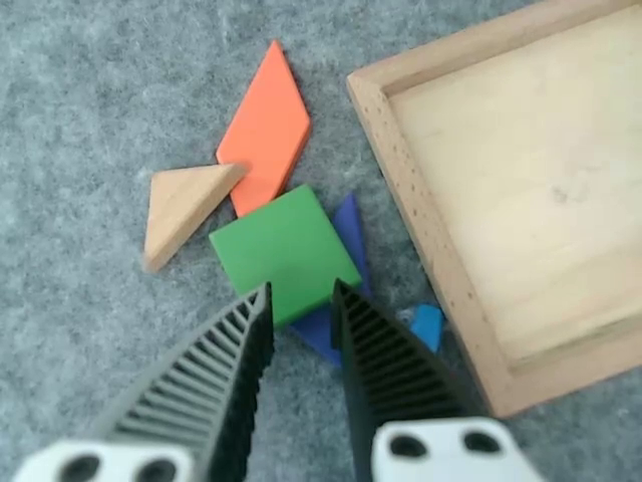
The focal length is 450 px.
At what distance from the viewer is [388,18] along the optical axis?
172 millimetres

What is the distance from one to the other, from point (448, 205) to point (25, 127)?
0.159 meters

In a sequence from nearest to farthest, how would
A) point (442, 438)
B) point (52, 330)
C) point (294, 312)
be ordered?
point (442, 438)
point (294, 312)
point (52, 330)

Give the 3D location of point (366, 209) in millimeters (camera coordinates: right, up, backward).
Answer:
(16, 11, -157)

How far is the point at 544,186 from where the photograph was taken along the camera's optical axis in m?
0.153

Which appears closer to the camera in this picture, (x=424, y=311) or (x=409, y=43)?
(x=424, y=311)

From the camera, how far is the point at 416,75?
0.159 m

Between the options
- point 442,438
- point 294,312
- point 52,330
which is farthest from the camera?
point 52,330

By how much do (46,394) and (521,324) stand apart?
155mm

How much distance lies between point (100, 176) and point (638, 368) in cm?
19.1

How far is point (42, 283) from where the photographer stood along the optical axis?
15.8cm

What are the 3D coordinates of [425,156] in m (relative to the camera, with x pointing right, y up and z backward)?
(0.037, 0.029, -0.157)

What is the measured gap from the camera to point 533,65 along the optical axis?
6.39 inches

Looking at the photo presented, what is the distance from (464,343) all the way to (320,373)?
0.046 metres

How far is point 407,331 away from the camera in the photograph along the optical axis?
108 millimetres

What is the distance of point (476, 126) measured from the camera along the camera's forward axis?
0.159 metres

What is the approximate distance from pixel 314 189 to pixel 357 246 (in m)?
0.028

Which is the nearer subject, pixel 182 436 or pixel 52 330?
pixel 182 436

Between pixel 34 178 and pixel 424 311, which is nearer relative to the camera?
pixel 424 311

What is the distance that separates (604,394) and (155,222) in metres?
0.154

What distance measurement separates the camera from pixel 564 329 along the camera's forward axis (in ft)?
0.467

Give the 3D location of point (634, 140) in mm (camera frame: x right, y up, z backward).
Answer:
(107, 34, -155)

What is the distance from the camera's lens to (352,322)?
0.372ft
